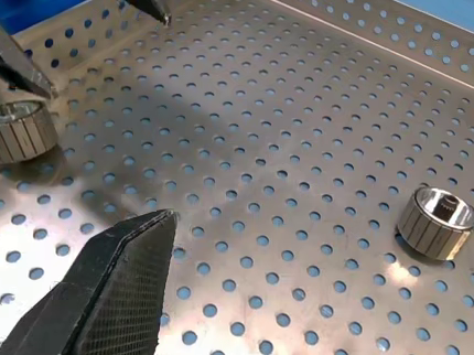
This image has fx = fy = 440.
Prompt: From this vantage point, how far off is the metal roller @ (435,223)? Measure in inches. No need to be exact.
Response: Approx. 8 in

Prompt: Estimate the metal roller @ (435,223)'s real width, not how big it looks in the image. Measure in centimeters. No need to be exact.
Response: Approx. 3 cm

